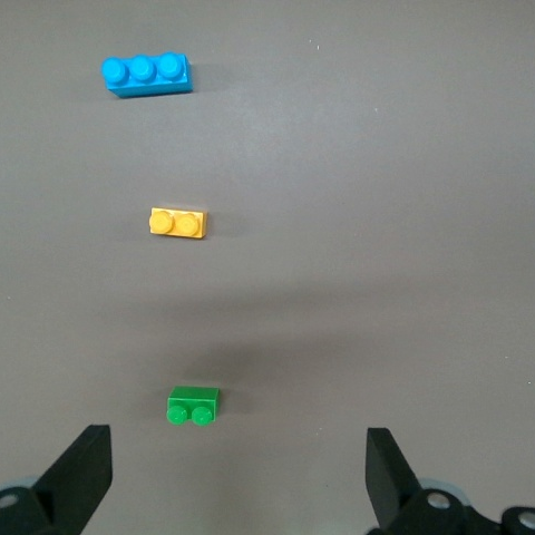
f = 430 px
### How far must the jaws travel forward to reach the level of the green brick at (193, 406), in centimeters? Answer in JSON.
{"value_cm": 38.2}

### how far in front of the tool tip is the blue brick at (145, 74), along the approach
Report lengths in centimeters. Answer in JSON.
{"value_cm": 34.4}

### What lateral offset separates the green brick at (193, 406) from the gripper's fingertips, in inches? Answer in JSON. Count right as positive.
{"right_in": -3.5}

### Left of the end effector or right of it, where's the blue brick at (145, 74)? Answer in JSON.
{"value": "left"}

